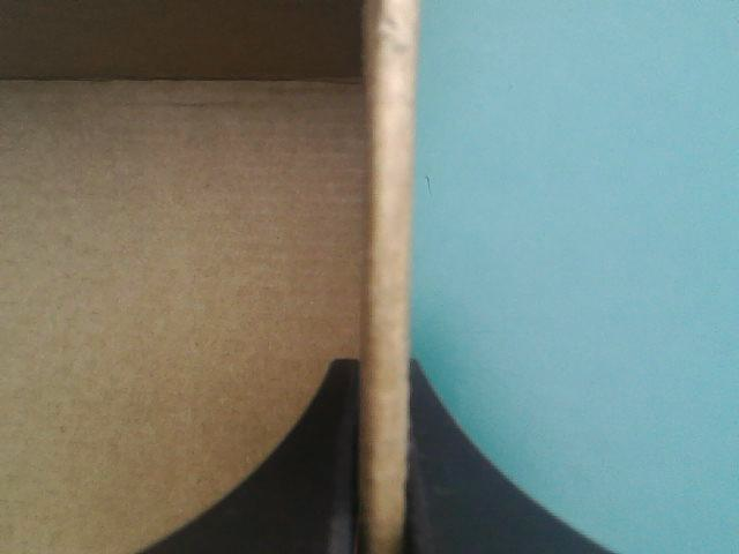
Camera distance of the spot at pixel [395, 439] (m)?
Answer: 0.071
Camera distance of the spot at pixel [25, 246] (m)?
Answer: 0.147
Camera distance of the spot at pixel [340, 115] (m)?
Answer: 0.148
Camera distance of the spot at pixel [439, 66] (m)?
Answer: 0.413
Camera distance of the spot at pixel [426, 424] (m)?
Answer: 0.092
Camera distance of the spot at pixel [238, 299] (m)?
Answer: 0.149
